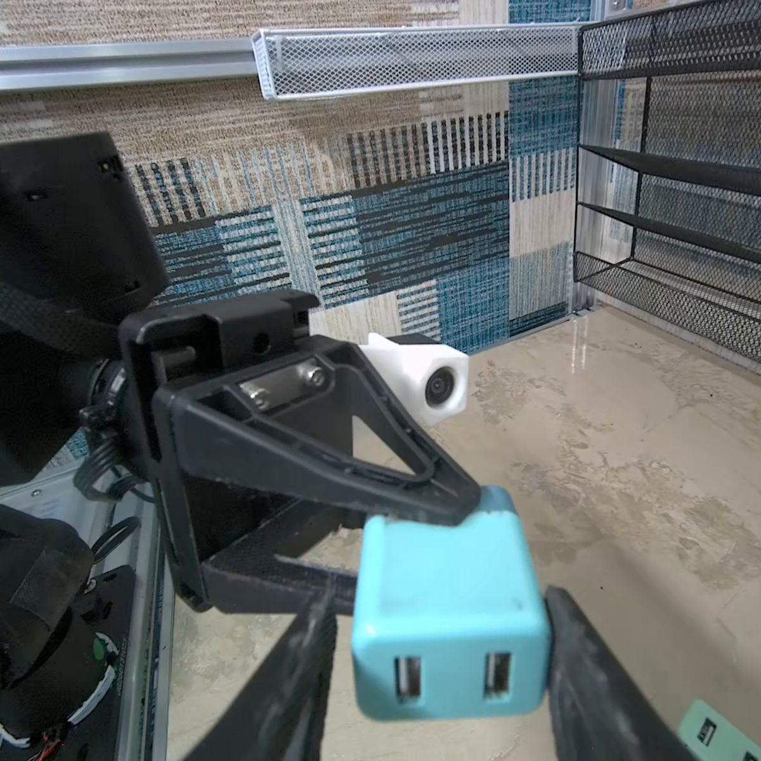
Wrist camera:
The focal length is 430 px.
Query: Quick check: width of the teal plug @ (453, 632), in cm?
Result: 3.7 centimeters
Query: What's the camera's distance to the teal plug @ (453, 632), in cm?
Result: 8.0 centimeters
